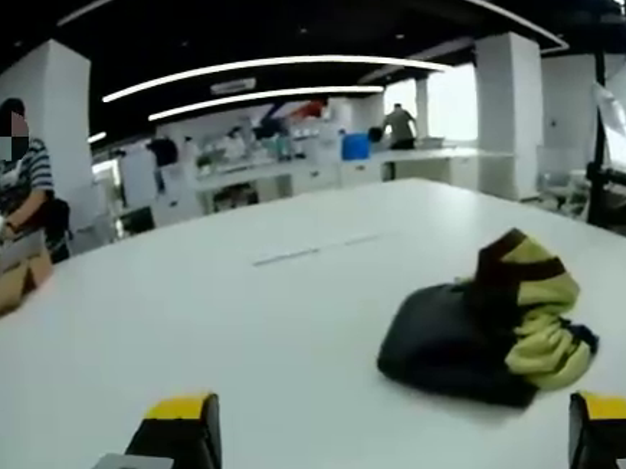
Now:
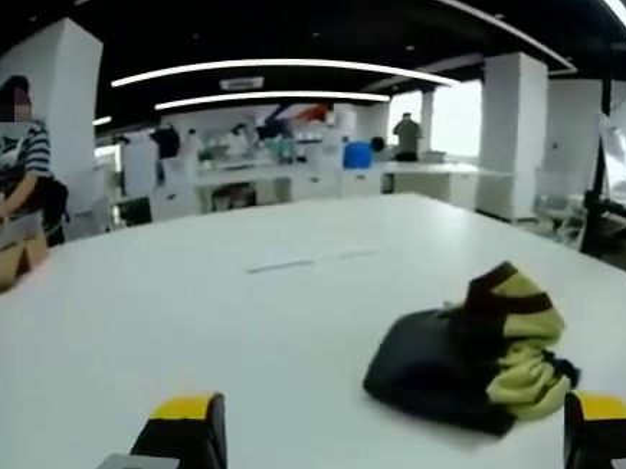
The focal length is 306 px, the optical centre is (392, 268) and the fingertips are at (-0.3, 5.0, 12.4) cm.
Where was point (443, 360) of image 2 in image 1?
[460, 332]
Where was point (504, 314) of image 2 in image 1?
[517, 281]
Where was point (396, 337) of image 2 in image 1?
[408, 313]
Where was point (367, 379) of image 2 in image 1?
[381, 357]
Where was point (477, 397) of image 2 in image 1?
[496, 368]
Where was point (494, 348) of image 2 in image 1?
[510, 317]
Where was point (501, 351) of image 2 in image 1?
[516, 320]
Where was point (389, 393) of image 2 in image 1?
[404, 371]
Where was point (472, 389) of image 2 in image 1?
[491, 359]
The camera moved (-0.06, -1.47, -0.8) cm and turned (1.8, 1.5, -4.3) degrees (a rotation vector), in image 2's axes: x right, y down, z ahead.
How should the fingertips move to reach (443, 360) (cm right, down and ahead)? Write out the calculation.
Match in image 1: (460, 332)
Lens distortion: too large to triangulate
Depth by eye ≈ 25.5 cm
Right of the camera ≈ 4.4 cm
Down from the camera ≈ 8.0 cm
Offset = (right, down, depth) − fingertips = (4.4, 8.0, 25.5) − (-0.3, 5.0, 12.4) = (4.7, 3.0, 13.1) cm
If I closed now, would that point be between the fingertips? no
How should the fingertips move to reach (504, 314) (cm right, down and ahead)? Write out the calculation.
Match in image 1: (517, 281)
Lens distortion: small
Corrected for the turn = (517, 281) rotated by (-1.8, -1.5, 4.3) degrees = (506, 299)
Shift in y = 299 − 314 = -15 px
Pixels from centre = 299 − 268 = 31 px
Depth = (focal length × move down − pixels from centre × move ahead) / shift = (306 × (-1.47) − 31 × (-0.8)) / (-15) = (-449.82 − (-24.8)) / (-15) = -425.02 / (-15) = 28.3 cm
Right of the camera ≈ 10.9 cm
Down from the camera ≈ 4.5 cm
Offset = (right, down, depth) − fingertips = (10.9, 4.5, 28.3) − (-0.3, 5.0, 12.4) = (11.2, -0.5, 15.9) cm
If I closed now, would that point be between the fingertips? no
